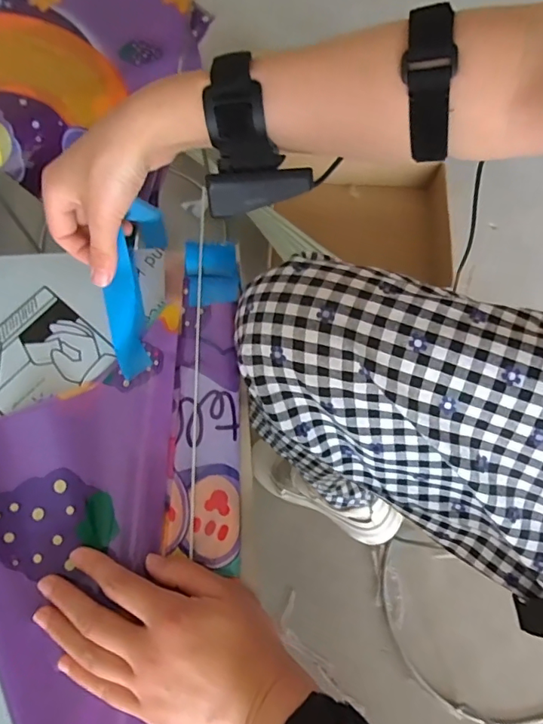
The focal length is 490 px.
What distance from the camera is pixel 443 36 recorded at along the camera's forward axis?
0.814 feet

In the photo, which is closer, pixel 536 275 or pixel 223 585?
pixel 223 585

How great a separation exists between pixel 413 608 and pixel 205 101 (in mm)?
734

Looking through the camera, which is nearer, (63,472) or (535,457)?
(535,457)

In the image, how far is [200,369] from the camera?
0.374 metres

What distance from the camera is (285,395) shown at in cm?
32.7

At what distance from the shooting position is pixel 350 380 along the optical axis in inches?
11.84

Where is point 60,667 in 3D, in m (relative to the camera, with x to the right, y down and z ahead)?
(-0.134, 0.193, 0.311)

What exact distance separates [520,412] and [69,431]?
302 millimetres

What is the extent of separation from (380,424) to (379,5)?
153.6 cm

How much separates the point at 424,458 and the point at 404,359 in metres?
0.081

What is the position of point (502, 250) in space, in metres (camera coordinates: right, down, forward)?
(0.479, -0.230, 1.018)

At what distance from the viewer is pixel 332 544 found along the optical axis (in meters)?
0.771

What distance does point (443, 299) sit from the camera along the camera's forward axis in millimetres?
303

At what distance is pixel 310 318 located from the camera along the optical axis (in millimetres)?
299

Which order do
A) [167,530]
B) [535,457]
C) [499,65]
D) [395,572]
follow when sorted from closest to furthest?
1. [499,65]
2. [535,457]
3. [167,530]
4. [395,572]

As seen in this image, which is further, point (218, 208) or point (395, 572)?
point (395, 572)

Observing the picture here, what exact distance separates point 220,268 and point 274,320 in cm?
11.3

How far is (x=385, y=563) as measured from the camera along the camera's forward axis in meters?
0.767

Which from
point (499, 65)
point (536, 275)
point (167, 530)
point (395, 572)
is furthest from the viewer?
point (536, 275)

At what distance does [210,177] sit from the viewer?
0.319 metres

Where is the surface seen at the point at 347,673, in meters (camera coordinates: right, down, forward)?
(0.111, 0.455, 0.718)

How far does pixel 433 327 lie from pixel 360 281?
52 millimetres
